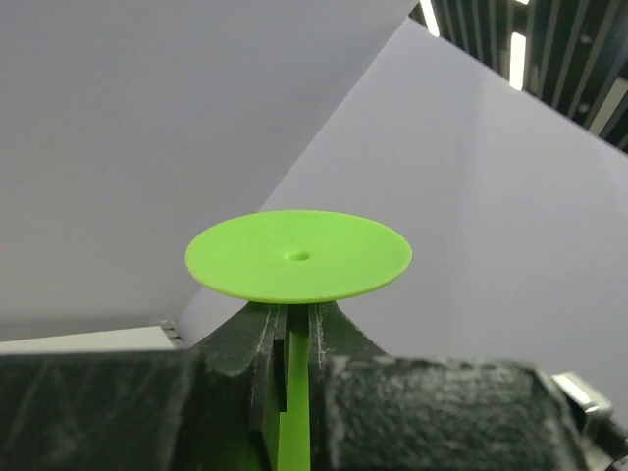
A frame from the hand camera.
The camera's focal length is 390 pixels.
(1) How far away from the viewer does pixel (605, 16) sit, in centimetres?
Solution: about 207.0 cm
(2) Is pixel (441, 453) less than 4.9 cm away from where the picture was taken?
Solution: yes
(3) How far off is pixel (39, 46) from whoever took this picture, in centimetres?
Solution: about 44.1 cm
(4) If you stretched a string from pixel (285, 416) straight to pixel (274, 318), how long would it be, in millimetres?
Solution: about 25 mm
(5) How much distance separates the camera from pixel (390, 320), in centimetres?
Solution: about 80.6 cm
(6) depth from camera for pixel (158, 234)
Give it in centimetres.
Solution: about 78.6 cm
